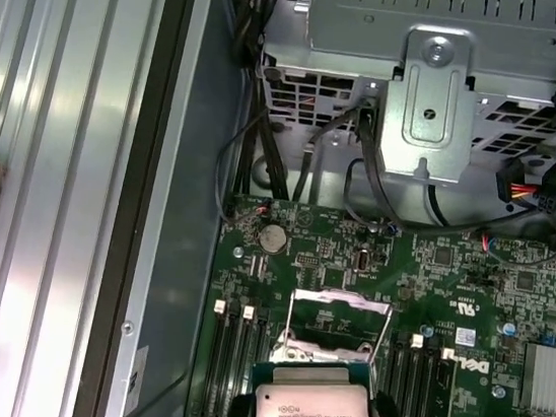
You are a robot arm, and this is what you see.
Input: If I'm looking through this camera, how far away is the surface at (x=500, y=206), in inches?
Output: The surface at (x=500, y=206) sits about 12.0in away.
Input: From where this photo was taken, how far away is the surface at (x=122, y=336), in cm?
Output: Roughly 14.2cm from the viewpoint.
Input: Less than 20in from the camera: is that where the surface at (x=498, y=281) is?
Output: yep
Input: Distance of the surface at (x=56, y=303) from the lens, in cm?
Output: Roughly 32.0cm from the viewpoint.
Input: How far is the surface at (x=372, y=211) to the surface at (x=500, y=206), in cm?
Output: About 9.7cm.
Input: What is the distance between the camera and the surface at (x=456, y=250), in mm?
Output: 294mm, roughly.
